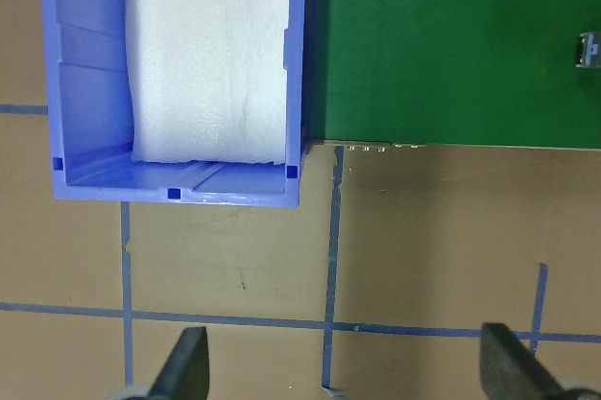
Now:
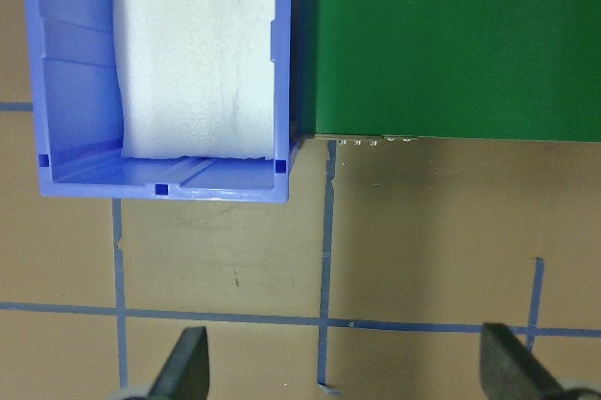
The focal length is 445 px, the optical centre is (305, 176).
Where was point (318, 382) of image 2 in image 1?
[322, 385]
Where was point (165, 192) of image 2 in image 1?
[178, 196]
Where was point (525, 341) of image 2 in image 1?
[529, 346]
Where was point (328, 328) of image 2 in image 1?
[333, 332]
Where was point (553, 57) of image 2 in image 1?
[559, 66]
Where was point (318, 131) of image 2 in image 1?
[327, 137]
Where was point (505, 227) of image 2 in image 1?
[509, 233]
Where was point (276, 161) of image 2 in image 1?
[287, 167]
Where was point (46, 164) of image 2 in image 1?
[60, 167]
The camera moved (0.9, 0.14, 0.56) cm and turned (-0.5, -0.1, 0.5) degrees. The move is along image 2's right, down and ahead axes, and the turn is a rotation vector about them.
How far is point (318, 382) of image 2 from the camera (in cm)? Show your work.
In image 1: (322, 385)
Lens distortion: small
With the camera's turn undone = (322, 385) rotated by (0.5, 0.1, -0.5) degrees = (325, 380)
Disparity in x = 325 − 318 = 7 px, too small to triangulate
Depth ≈ 53.9 cm
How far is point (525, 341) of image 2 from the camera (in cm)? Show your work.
In image 1: (529, 346)
Lens distortion: small
With the camera's turn undone = (529, 346) rotated by (0.5, 0.1, -0.5) degrees = (531, 340)
Disparity in x = 531 − 525 = 6 px, too small to triangulate
Depth ≈ 51.9 cm
